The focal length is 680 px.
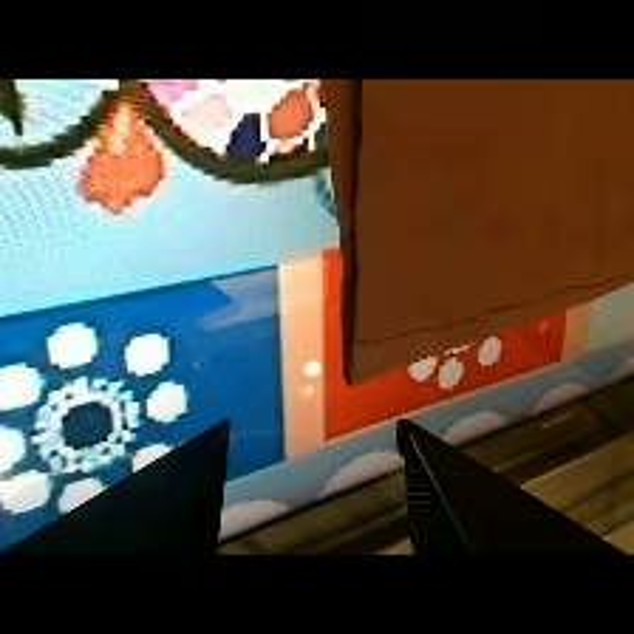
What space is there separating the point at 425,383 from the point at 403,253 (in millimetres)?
57

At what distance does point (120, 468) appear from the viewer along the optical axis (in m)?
0.206

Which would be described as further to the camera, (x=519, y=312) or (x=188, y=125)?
(x=519, y=312)

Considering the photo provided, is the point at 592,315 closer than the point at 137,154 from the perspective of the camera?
No

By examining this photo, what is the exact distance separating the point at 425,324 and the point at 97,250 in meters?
0.121

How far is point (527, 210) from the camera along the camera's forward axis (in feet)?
0.831

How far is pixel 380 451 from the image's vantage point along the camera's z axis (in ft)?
0.852

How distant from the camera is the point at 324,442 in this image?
0.244 meters

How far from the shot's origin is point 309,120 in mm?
200

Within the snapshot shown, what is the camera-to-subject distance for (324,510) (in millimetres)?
255

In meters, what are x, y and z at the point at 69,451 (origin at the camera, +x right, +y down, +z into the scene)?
(-0.065, 0.036, 0.196)

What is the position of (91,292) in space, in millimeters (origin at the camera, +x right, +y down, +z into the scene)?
(-55, -9, 184)

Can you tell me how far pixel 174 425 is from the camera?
211 mm

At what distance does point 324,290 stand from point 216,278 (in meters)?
0.039

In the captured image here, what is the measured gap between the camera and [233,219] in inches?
7.78

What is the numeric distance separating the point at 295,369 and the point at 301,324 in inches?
0.63

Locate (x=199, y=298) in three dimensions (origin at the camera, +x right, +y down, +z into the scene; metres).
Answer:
(-0.028, -0.009, 0.200)

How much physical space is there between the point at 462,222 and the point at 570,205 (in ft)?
0.181

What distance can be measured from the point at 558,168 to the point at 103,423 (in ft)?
0.611

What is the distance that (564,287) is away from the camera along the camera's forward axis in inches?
11.01
